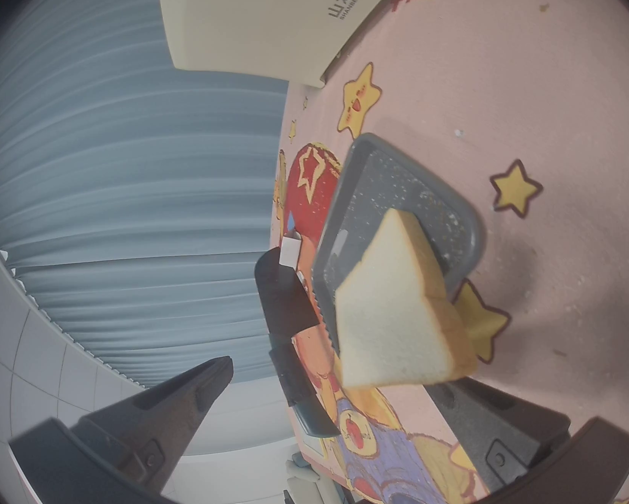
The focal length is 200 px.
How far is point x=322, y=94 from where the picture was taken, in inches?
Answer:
roughly 7.7 inches
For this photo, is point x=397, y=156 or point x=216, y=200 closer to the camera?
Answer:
point x=397, y=156
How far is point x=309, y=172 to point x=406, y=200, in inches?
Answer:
roughly 6.9 inches
